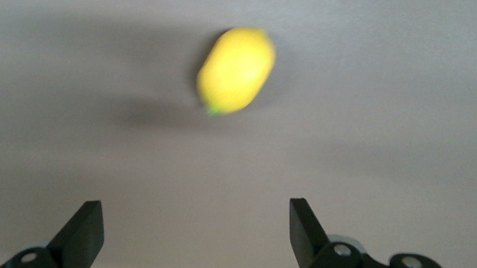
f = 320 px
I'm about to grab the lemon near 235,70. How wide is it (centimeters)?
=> roughly 5.8 cm
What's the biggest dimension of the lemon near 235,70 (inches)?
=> roughly 3.6 in
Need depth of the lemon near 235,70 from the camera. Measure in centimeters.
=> roughly 27.3 cm
